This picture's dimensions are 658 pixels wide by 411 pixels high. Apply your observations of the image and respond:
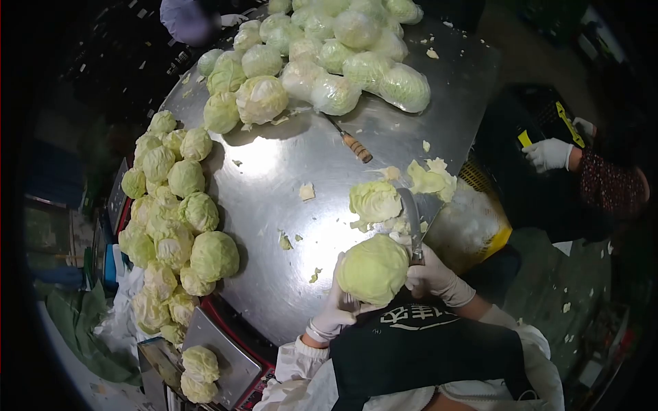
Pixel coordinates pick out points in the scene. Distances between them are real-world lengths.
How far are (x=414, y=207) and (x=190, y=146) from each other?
25.84 inches

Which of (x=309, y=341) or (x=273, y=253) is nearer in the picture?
(x=309, y=341)

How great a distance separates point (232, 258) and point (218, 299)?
20.9 cm

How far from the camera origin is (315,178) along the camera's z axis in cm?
51.1

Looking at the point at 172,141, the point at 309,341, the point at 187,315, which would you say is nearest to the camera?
the point at 309,341

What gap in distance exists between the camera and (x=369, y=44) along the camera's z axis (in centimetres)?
45.8

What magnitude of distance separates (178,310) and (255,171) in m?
0.514

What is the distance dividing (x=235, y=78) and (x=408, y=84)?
0.554m

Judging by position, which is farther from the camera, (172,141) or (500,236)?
(500,236)

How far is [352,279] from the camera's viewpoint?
300mm

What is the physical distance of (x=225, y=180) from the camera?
556 millimetres

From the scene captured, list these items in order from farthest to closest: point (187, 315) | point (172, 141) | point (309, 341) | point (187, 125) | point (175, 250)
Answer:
point (187, 125) → point (172, 141) → point (187, 315) → point (175, 250) → point (309, 341)

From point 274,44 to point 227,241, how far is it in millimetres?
683

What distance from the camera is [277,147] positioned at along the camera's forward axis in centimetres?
54.5

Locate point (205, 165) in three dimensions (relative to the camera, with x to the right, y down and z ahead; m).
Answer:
(-0.499, -0.155, 0.590)

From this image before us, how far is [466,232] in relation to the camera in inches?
31.92

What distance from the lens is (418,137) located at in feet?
1.634

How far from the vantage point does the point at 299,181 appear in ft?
1.687

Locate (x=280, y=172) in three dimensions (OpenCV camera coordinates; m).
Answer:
(-0.184, -0.101, 0.528)

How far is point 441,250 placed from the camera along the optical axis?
2.831ft

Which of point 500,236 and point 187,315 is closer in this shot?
point 187,315

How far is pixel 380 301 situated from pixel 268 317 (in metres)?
0.351

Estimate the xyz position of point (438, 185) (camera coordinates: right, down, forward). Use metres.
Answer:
(0.202, -0.058, 0.453)
